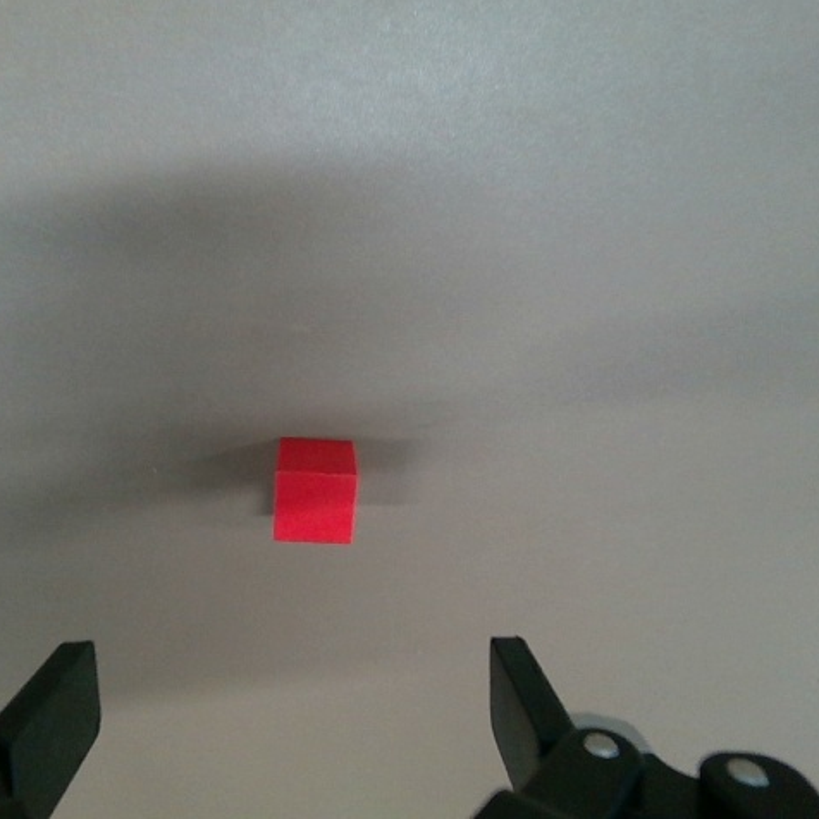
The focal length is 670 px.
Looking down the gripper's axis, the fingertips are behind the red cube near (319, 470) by 4.9 inches.
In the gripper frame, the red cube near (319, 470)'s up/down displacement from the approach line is 0.8 inches up.
